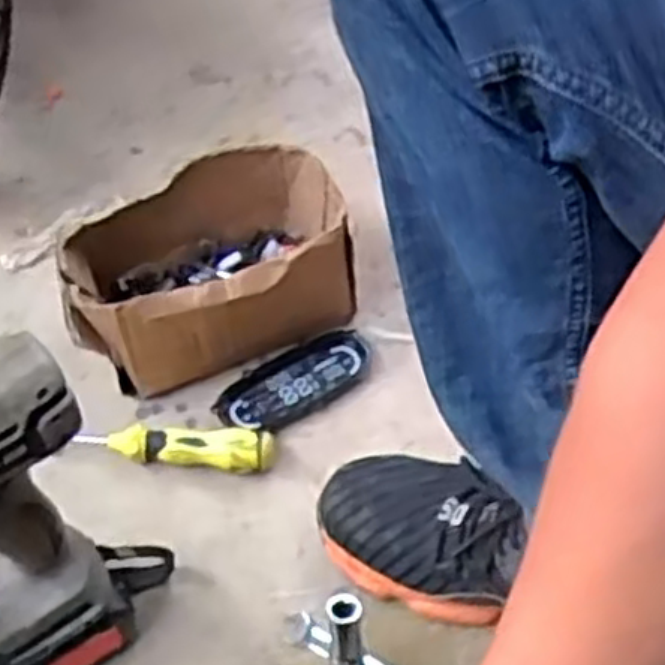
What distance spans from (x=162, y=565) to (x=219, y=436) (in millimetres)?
101

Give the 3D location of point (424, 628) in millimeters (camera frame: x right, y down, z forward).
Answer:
(59, 189, 645)

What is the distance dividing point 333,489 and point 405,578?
2.97 inches

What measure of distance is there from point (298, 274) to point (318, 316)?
0.053 metres

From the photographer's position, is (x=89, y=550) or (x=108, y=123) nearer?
(x=89, y=550)

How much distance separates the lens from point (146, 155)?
99.5cm

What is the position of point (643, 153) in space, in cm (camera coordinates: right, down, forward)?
(12.1, -7.0, 40.7)

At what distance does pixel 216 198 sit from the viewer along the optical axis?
0.838 meters

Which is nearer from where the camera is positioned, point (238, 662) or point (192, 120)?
point (238, 662)

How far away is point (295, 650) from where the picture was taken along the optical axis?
2.101 feet

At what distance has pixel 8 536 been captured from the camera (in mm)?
545

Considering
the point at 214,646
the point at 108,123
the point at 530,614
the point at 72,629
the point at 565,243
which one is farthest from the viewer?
the point at 108,123

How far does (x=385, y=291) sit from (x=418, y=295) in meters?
0.316

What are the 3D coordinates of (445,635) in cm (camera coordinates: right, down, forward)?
(7.2, 19.3, 64.1)

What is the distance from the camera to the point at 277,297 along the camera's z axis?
75.8 centimetres

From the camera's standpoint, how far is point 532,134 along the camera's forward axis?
0.438 metres

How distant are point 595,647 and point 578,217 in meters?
0.190

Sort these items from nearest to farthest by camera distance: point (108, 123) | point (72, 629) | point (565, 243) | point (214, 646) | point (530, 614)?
point (530, 614), point (565, 243), point (72, 629), point (214, 646), point (108, 123)

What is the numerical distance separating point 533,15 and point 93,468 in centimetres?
46.8

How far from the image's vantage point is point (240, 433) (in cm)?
72.5

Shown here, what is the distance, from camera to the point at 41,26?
1.134 metres

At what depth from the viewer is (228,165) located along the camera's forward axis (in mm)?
819

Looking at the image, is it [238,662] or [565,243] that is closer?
[565,243]
